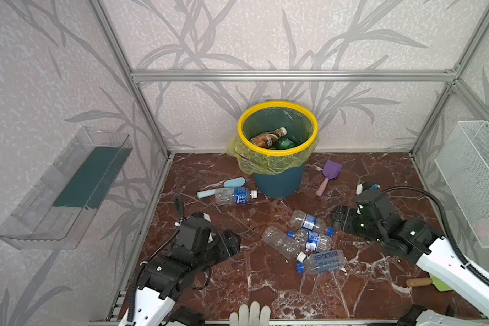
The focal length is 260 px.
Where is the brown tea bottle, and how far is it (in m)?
(263, 140), 0.978 m
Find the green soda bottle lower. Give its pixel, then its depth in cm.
(280, 144), 103.1 cm
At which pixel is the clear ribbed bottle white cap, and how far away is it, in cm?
(289, 246), 87.7 cm
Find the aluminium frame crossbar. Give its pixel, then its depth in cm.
(139, 76), 96.0 cm
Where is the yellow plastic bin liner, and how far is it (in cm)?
(256, 164), 88.1 cm
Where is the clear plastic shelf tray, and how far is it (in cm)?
(57, 212), 64.5 cm
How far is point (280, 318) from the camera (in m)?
0.791
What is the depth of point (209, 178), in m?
1.145
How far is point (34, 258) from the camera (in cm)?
61.7
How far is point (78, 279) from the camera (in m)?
0.749
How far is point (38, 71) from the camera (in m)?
0.623
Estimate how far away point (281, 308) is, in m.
0.809
